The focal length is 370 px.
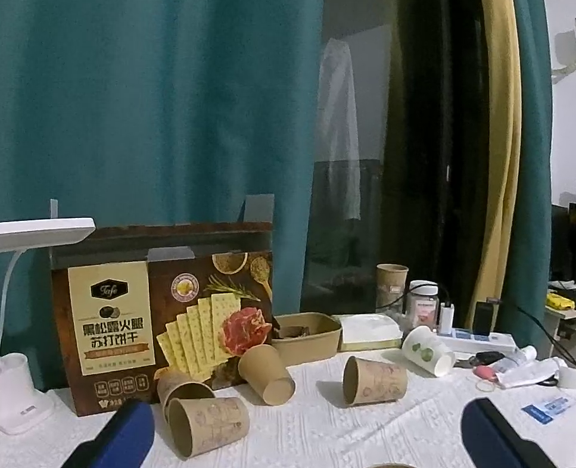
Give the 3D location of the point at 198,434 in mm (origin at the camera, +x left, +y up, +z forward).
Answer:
(102, -215, 350)

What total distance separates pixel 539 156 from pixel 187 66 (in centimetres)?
110.3

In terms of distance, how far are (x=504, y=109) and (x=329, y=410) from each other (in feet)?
3.499

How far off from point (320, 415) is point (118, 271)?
34.1 cm

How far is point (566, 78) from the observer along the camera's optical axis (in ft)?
5.551

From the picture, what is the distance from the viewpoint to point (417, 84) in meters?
1.324

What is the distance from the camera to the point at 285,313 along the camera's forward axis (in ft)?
2.404

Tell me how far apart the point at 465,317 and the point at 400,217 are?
474 mm

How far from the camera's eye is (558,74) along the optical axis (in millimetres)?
1720

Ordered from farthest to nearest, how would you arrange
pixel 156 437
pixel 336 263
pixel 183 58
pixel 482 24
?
pixel 336 263, pixel 482 24, pixel 183 58, pixel 156 437

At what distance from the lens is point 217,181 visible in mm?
646

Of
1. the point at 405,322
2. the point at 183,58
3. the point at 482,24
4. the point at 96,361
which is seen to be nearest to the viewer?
the point at 96,361

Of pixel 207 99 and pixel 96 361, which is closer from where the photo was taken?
pixel 96 361

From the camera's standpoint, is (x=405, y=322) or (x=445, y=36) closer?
(x=405, y=322)

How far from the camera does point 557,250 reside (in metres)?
1.460

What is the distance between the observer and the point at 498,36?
38.97 inches

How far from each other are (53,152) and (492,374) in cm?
82.0

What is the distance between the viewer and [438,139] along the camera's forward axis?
1252 millimetres

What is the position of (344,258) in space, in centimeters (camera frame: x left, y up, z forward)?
(-23.9, -10.1, 154.1)

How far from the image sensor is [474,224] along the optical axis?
1.144 metres

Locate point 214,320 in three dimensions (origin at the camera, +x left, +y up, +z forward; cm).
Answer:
(10.9, -12.6, 52.4)

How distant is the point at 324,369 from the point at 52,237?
490 millimetres
